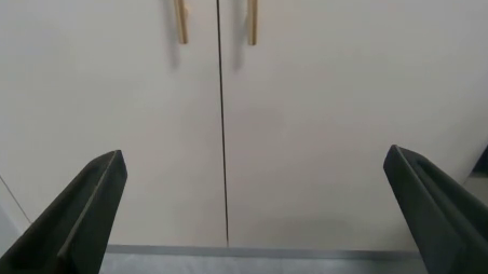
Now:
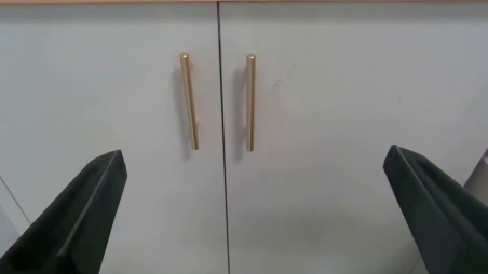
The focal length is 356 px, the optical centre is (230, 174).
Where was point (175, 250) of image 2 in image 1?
[164, 199]
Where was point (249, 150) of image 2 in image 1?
[252, 45]
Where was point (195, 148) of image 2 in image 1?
[184, 42]
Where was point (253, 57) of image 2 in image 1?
out of view
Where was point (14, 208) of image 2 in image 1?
out of view
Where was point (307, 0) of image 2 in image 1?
out of view
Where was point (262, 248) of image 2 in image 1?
[266, 194]
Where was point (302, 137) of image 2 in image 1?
[317, 30]
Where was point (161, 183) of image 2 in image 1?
[144, 103]
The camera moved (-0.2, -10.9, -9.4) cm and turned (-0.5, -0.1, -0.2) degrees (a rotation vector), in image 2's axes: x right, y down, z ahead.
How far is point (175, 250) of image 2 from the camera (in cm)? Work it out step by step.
Match in image 1: (164, 199)
Lens distortion: small
With the camera's turn undone = (164, 199) rotated by (0.5, 0.1, 0.2) degrees = (165, 196)
Parallax in y = 196 - 250 = -54 px
Pixels from centre = 196 - 174 = 22 px
Depth = (focal length * move down - pixels from centre * move ahead) / parallax = (356 * (-10.9) - 22 * (-9.4)) / (-54) = (-3880.4 - (-206.8)) / (-54) = -3673.6 / (-54) = 68.0 cm
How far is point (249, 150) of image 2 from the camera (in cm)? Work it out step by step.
Match in image 1: (252, 45)
Lens distortion: small
With the camera's turn undone = (252, 45) rotated by (0.5, 0.1, 0.2) degrees = (253, 42)
Parallax in y = 42 - 150 = -108 px
Pixels from centre = 42 - 174 = -132 px
Depth = (focal length * move down - pixels from centre * move ahead) / parallax = (356 * (-10.9) - (-132) * (-9.4)) / (-108) = (-3880.4 - 1240.8) / (-108) = -5121.2 / (-108) = 47.4 cm
